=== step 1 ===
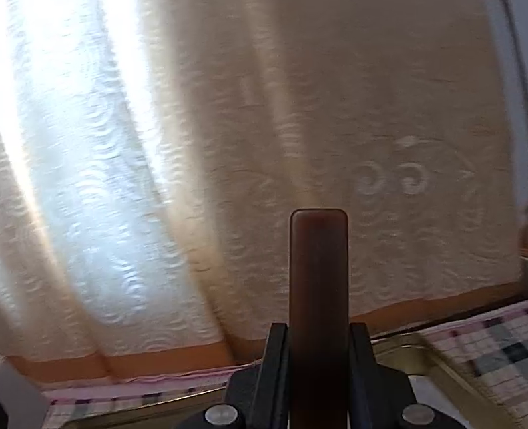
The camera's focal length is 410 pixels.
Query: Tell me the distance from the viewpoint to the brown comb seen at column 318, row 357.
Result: Along the camera's viewing axis, the brown comb seen at column 318, row 357 is 10.3 cm out.
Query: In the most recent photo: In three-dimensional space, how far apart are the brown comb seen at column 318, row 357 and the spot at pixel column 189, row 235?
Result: As the crow flies, the brown comb seen at column 318, row 357 to the spot at pixel column 189, row 235 is 28.7 cm.
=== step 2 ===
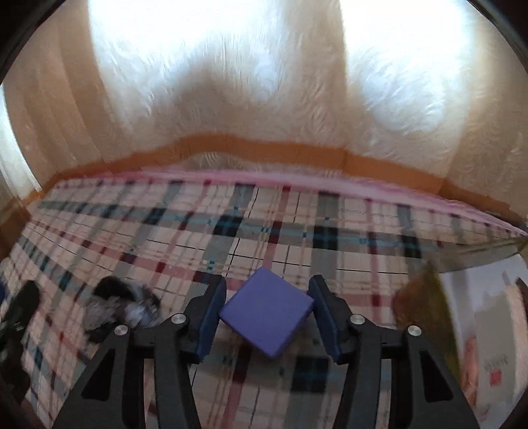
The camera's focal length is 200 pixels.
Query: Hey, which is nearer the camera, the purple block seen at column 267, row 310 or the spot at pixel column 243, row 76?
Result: Of the purple block seen at column 267, row 310 and the spot at pixel column 243, row 76, the one in front from the camera's view is the purple block seen at column 267, row 310.
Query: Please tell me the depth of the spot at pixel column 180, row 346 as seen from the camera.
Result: The spot at pixel column 180, row 346 sits 6.3 cm from the camera.
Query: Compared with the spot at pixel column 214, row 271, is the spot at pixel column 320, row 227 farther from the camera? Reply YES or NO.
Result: YES.
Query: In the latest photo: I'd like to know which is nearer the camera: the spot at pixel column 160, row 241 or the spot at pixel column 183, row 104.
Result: Between the spot at pixel column 160, row 241 and the spot at pixel column 183, row 104, the one that comes first in depth is the spot at pixel column 160, row 241.
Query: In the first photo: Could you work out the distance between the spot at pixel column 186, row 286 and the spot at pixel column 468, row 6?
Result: Taking depth into account, the spot at pixel column 186, row 286 and the spot at pixel column 468, row 6 are 36.2 cm apart.
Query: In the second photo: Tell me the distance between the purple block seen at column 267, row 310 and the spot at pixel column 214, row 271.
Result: The vector from the purple block seen at column 267, row 310 to the spot at pixel column 214, row 271 has a length of 6.5 cm.
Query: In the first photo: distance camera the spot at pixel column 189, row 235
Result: The spot at pixel column 189, row 235 sits 37.6 cm from the camera.
